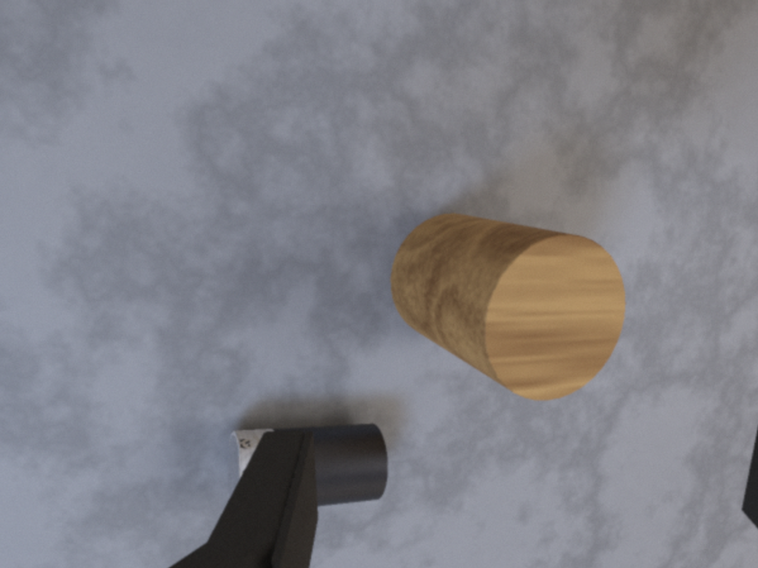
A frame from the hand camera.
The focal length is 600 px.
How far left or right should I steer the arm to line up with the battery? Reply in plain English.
About 5.0 centimetres left, I think.

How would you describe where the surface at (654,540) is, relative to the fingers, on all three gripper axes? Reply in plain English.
13.8 centimetres right, 19.5 centimetres down and 21.5 centimetres forward, gripper frame.

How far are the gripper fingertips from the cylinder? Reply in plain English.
Distance is 9.0 centimetres.

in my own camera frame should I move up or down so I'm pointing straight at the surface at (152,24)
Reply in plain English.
Up, in its own frame.

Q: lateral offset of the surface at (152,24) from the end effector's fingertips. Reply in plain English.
Something like 11.0 centimetres left.

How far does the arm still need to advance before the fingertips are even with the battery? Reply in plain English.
About 11.5 centimetres.

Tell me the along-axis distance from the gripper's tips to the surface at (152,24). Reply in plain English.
13.5 centimetres from the fingertips.

